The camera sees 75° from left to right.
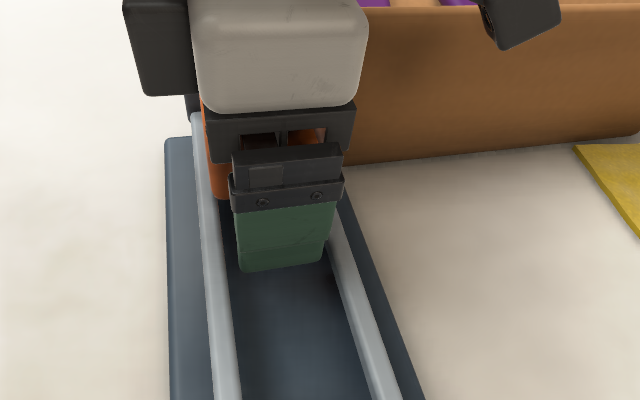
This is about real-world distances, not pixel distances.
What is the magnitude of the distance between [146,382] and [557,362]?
200 millimetres

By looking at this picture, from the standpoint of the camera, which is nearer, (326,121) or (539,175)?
(326,121)

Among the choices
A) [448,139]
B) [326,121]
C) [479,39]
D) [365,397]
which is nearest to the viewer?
[326,121]

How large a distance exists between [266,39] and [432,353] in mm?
168

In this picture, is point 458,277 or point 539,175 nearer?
point 458,277

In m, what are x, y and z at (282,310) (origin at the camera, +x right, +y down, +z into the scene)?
(-0.018, 0.054, 0.206)

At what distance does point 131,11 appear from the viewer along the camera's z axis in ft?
0.44

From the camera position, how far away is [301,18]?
12.0cm

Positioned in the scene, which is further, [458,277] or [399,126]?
[399,126]

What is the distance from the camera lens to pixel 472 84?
10.13 inches

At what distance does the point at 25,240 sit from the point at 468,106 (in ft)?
0.89

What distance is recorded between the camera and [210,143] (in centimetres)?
14.3

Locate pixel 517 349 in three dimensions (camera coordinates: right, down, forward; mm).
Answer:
(102, 77, 216)

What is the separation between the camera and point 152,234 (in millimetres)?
239

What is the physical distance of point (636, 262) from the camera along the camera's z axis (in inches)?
10.30

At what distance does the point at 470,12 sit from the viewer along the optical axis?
21.9cm

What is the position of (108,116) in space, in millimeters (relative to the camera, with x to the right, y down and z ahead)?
(-151, -59, 299)

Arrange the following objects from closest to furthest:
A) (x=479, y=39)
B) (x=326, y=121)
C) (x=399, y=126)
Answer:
(x=326, y=121)
(x=479, y=39)
(x=399, y=126)

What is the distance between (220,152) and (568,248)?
228 millimetres

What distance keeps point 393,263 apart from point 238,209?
122mm

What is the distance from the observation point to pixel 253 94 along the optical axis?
0.13m

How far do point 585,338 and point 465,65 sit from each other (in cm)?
16.4

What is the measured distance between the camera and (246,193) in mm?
145
